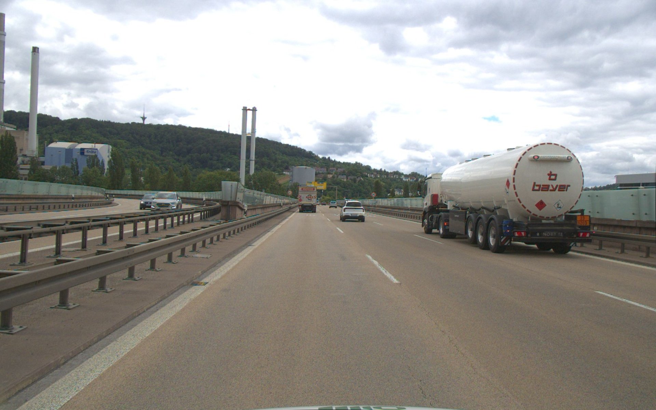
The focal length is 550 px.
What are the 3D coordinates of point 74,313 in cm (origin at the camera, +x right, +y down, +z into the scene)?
(-320, 132, 683)

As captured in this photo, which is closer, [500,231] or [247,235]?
[500,231]

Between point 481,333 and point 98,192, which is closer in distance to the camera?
point 481,333

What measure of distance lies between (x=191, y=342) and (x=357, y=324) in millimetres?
2106

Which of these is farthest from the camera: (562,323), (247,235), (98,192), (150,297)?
(98,192)

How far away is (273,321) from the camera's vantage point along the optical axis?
7118 mm

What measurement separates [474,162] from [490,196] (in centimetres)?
353

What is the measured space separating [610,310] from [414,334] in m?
3.58

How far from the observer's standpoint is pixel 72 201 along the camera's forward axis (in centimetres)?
5410

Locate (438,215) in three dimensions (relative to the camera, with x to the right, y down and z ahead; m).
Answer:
(5.25, 0.66, 27.39)

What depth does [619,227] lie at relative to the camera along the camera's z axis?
784 inches

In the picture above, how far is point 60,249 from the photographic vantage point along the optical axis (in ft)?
40.8

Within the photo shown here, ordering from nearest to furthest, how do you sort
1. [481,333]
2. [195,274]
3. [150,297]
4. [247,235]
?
1. [481,333]
2. [150,297]
3. [195,274]
4. [247,235]

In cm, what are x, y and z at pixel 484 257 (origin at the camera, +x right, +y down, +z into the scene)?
(438, 155, 1599)

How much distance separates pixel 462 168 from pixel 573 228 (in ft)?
26.0

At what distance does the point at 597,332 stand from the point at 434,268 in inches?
253

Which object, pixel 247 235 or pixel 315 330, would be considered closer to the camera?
pixel 315 330

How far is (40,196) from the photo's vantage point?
145 ft

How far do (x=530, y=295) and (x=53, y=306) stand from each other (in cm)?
737

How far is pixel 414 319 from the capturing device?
7317 millimetres

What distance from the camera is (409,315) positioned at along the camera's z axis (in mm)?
7607

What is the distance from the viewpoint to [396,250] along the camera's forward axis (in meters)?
18.0

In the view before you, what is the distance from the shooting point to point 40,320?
633 cm
